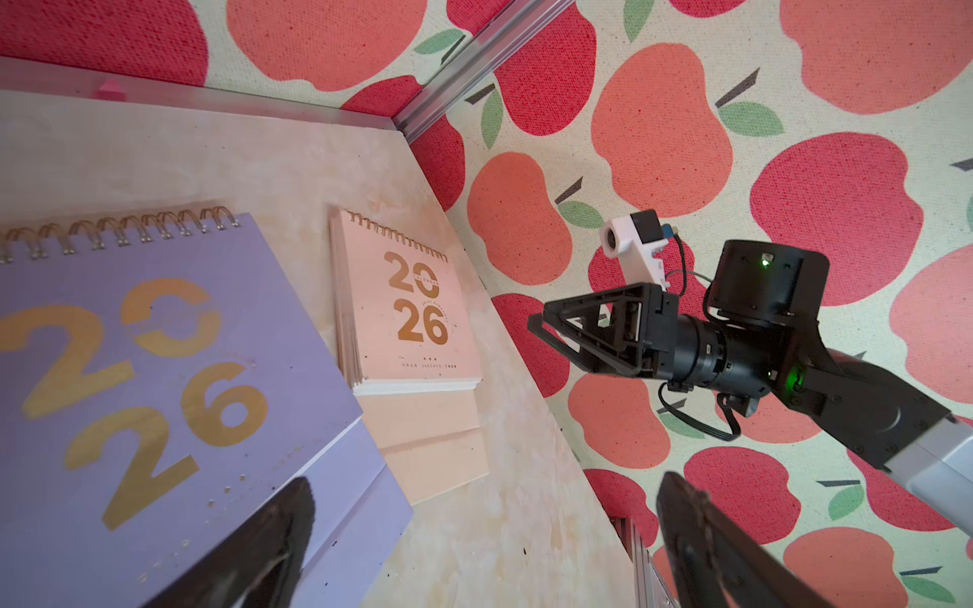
In the gripper frame, the vertical correction needed to align with the lilac cover near (177, 528) is 0.049m down.
Seen from the wrist camera, the lilac cover near (177, 528) is offset from the fingertips by 0.120m left.
The separation between the fingertips and the lilac calendar measures 0.144m.
To be level with the lilac cover near (177, 528), the gripper must still advance 0.019m.
